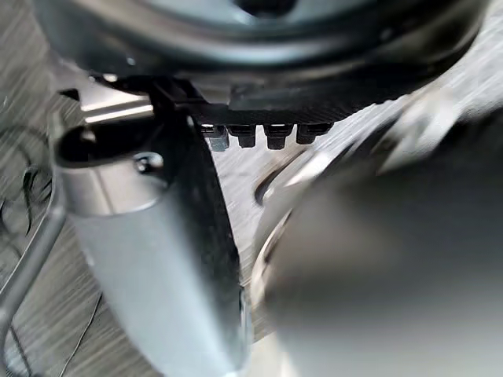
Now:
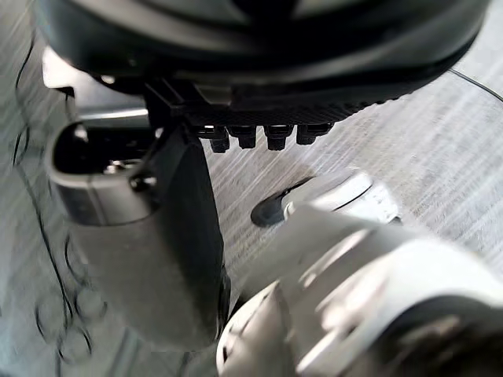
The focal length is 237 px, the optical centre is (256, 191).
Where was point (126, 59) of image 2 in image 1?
on the gripper
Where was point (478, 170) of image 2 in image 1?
[370, 126]
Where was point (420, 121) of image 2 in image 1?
hidden
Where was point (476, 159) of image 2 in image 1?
[370, 115]
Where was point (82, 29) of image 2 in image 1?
on the gripper
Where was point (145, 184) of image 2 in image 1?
on the gripper
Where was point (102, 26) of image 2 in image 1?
on the gripper
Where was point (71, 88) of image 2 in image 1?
on the gripper
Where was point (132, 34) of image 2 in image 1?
on the gripper
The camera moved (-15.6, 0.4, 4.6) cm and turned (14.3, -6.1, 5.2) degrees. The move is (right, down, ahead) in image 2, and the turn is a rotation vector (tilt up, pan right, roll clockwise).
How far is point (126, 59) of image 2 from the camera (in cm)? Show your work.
In image 1: it moves with the camera, so can't triangulate
Depth by eye ≈ 4.5 cm
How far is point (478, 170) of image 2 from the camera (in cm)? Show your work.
In image 1: (370, 126)
Lens distortion: small
Without the rotation = (370, 126) rotated by (-14.3, 6.1, -5.2) degrees = (393, 174)
Shift in x = 393 − 478 = -85 px
Pixels from centre = 393 − 256 = 137 px
Depth = (focal length × move right − pixels from centre × move ahead) ÷ shift = (237 × (-15.6) − 137 × 4.6) ÷ (-85) = (-3697.2 − 630.2) ÷ (-85) = -4327.4 ÷ (-85) = 50.9 cm
